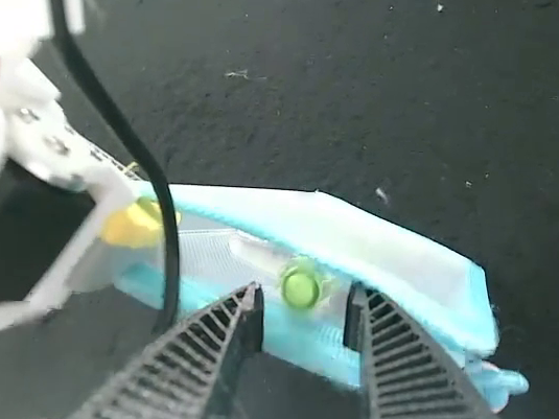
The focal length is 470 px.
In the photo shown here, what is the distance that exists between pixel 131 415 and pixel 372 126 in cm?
31.1

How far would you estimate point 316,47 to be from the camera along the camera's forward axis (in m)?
0.416

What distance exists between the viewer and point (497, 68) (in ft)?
1.170

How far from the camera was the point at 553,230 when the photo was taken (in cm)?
29.3

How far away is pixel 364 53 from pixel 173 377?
0.356 m

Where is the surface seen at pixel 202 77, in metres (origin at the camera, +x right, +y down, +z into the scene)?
(-0.070, -0.119, 0.435)

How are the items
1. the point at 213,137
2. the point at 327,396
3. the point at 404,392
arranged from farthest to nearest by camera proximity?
the point at 213,137
the point at 327,396
the point at 404,392

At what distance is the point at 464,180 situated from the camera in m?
0.323

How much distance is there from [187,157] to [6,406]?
225 mm

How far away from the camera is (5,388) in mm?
344

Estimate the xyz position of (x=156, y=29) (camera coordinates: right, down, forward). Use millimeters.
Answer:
(-122, -179, 481)

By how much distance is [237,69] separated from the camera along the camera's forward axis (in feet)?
1.404

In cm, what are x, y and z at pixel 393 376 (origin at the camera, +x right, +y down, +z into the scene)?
(2.3, 3.4, 9.5)

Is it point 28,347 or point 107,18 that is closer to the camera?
point 28,347

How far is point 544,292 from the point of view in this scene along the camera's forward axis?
27.9 centimetres

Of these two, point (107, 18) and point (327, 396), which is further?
point (107, 18)

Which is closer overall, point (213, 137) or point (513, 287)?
point (513, 287)

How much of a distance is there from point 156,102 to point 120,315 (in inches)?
7.67

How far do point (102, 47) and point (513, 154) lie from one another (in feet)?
1.307

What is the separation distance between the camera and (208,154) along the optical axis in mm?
392

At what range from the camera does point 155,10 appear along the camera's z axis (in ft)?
1.624

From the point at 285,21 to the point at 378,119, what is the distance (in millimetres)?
146

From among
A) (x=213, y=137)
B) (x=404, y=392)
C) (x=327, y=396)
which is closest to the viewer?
(x=404, y=392)
